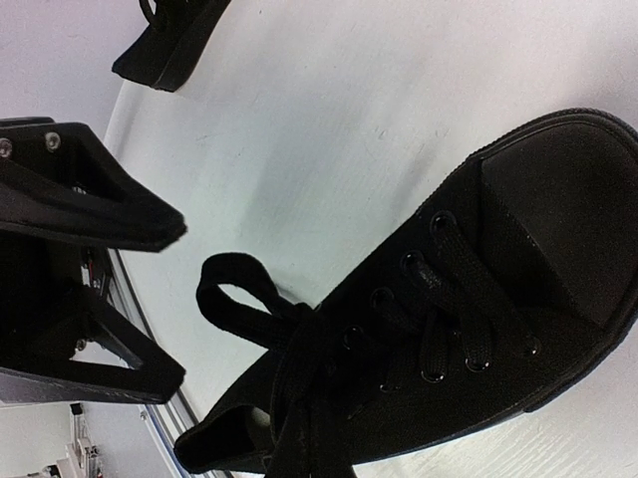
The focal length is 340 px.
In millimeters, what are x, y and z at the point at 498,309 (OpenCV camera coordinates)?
(53, 20, 87)

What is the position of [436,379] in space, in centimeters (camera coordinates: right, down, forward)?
(4.2, 4.7, 10.4)

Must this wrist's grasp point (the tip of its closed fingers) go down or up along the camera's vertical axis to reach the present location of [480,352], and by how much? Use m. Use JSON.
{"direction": "up", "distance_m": 0.017}

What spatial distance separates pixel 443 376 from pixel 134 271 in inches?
14.73

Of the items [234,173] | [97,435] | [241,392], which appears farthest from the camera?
[97,435]

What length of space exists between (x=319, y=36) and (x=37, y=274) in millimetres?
209

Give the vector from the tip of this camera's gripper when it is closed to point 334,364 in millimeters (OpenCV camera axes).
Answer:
(6, -6, 23)

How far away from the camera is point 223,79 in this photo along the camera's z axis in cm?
26.7

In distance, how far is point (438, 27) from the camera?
14.6 centimetres

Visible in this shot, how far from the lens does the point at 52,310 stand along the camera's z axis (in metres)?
0.12

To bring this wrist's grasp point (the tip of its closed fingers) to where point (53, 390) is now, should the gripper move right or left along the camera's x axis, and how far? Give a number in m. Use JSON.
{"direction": "left", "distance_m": 0.093}

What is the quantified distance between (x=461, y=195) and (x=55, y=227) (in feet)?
0.38

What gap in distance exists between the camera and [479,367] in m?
0.10

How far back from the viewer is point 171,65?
289mm

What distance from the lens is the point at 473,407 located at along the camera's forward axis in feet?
0.33

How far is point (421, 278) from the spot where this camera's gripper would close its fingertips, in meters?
0.05

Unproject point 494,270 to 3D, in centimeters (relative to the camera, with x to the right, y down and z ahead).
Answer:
(5.2, 0.9, 8.9)

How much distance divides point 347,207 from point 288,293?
0.06m

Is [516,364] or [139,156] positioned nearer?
[516,364]

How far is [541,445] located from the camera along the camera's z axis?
0.348ft

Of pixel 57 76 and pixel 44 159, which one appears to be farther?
pixel 57 76

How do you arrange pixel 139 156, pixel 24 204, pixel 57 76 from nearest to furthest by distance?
pixel 24 204, pixel 139 156, pixel 57 76

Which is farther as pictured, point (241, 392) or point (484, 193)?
point (241, 392)

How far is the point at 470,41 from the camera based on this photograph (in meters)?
0.14

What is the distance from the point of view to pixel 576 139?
7.4 cm

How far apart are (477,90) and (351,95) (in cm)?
7.2

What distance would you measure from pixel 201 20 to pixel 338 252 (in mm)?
261
